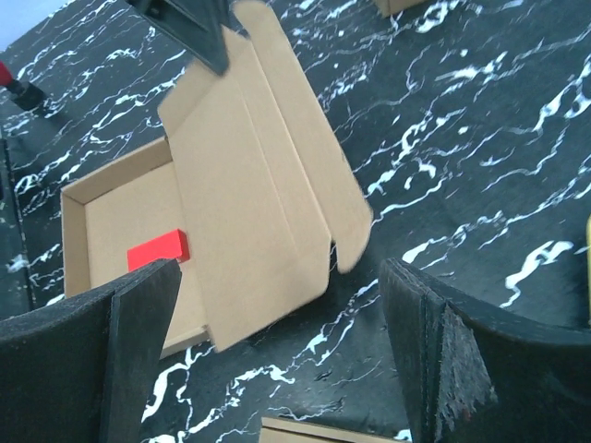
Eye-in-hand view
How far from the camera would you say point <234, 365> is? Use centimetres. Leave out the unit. 29.1
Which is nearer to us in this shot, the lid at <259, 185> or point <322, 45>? lid at <259, 185>
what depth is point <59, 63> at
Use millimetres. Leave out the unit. 580
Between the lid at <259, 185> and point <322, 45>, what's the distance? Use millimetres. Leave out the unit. 234
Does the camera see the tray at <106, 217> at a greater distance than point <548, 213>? Yep.
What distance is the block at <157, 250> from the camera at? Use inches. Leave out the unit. 13.3
